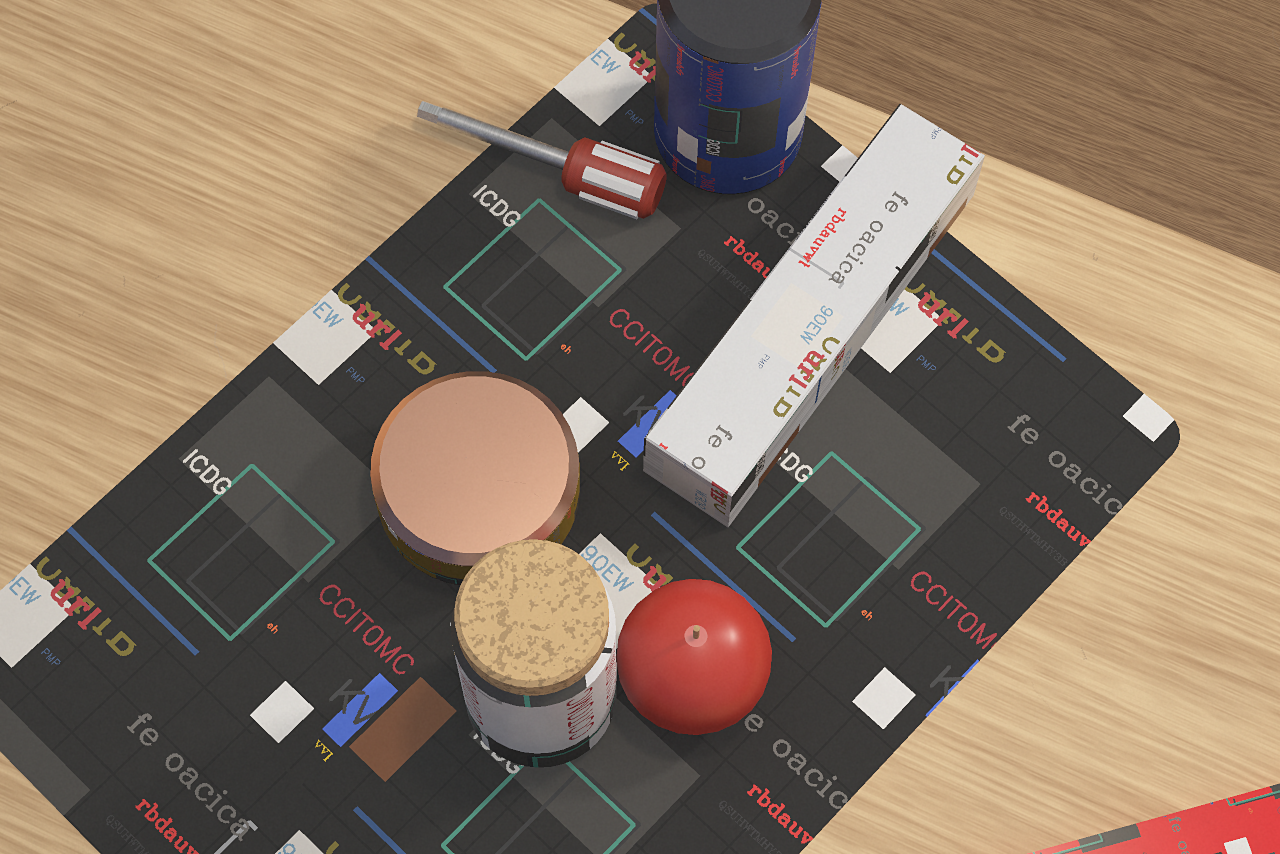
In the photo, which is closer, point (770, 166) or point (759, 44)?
point (759, 44)

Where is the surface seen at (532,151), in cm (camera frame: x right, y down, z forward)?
(-4.7, -12.0, 108.4)

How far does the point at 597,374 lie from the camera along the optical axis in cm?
106.3

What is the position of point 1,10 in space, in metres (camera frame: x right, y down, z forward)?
(-0.289, -0.189, 1.128)

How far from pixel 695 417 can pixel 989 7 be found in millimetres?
1117

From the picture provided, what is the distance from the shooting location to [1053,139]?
6.559 ft

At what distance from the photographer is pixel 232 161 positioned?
3.610 feet

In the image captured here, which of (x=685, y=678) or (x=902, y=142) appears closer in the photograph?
(x=685, y=678)

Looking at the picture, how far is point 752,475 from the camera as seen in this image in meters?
1.016

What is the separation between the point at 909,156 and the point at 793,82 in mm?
71

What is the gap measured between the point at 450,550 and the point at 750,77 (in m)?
0.224

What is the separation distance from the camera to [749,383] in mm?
1020

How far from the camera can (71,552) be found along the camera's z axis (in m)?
1.032

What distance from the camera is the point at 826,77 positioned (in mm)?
2019

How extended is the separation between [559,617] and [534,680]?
0.082 feet

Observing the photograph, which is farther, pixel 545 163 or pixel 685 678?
pixel 545 163

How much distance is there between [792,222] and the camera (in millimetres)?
1091
